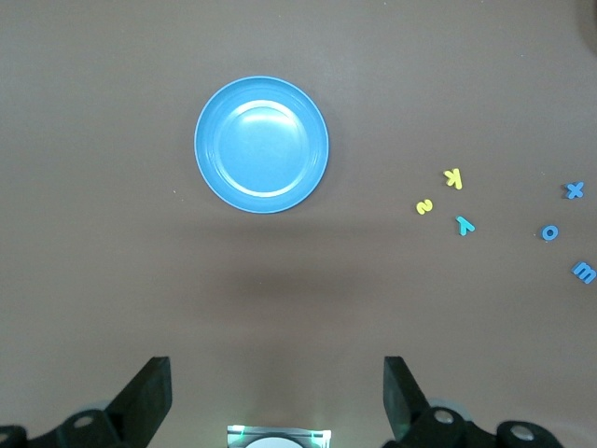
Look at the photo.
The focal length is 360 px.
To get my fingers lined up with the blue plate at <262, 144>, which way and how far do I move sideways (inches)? 2 left
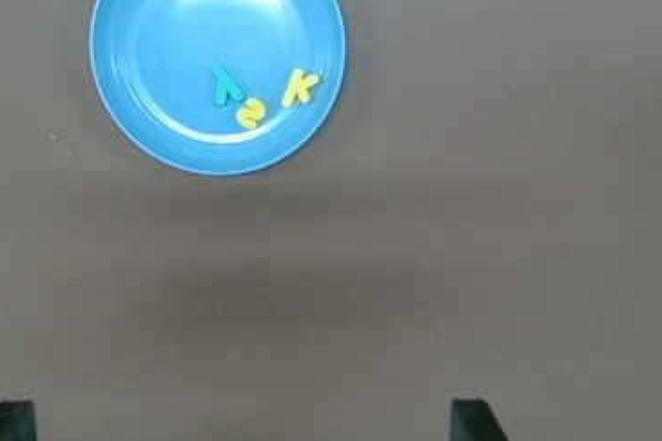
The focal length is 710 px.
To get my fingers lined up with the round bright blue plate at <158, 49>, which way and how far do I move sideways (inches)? 4 left
